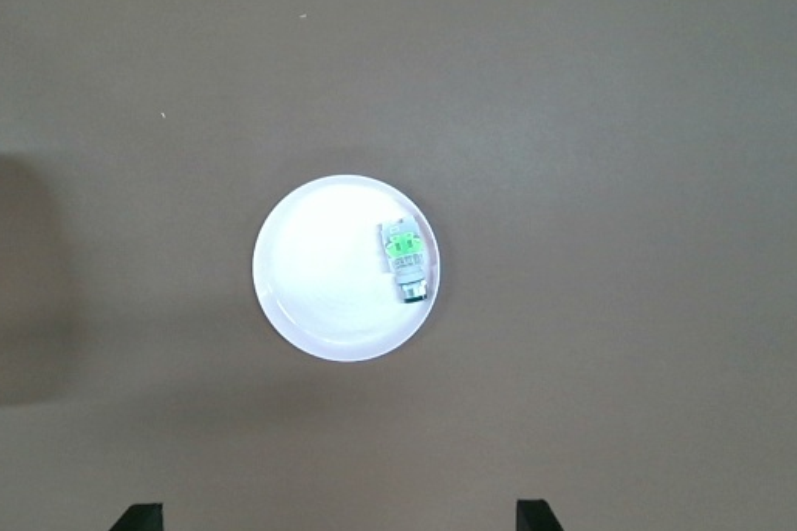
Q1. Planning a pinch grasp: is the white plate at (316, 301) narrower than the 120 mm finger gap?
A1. no

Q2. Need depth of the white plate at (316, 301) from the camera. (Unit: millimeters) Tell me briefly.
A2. Roughly 608 mm from the viewpoint.

